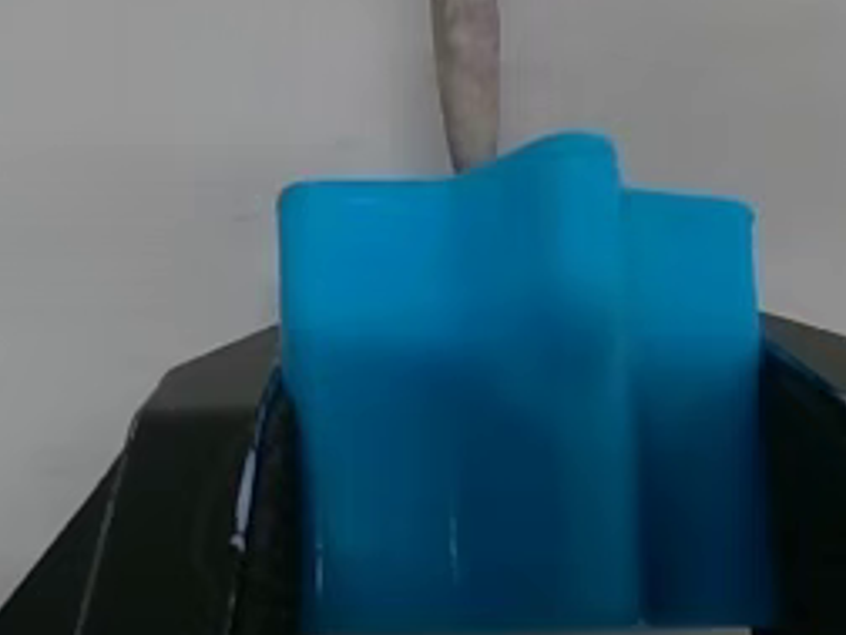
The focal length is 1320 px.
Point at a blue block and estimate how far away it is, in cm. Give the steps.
Location: (518, 341)
Opposite edges: (511, 155), (534, 628)
Span in pixels = √((534 − 511)² + (628 − 155)²) = 474 px
Real span ≈ 2.9 cm
Distance from the camera = focal length × real span / span in pixels = 1320 × 2.9 / 474 = 8.1 cm
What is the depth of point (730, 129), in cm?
11.0
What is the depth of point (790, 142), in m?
0.110
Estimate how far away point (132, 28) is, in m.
0.111
